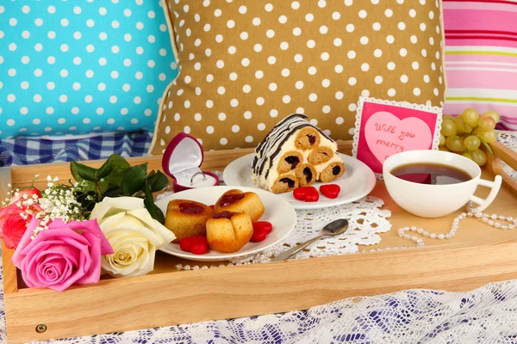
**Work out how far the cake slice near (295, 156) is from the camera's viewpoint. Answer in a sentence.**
The camera is separated from the cake slice near (295, 156) by 113.5 centimetres.

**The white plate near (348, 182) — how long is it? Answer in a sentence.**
At its longest, the white plate near (348, 182) measures roughly 19.2 centimetres.

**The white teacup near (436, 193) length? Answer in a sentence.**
Along its longest axis, the white teacup near (436, 193) measures 13.2 centimetres.

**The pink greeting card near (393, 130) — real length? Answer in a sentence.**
The estimated length of the pink greeting card near (393, 130) is 11.4 centimetres.

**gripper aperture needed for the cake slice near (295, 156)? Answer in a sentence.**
The cake slice near (295, 156) has a width of 10.7 centimetres.

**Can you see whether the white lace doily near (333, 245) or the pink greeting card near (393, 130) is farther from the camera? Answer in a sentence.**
Ranking the white lace doily near (333, 245) and the pink greeting card near (393, 130) by depth, the farther comes out as the pink greeting card.

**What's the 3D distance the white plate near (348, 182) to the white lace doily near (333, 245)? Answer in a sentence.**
Going straight from the white plate near (348, 182) to the white lace doily near (333, 245) covers 15.5 centimetres.

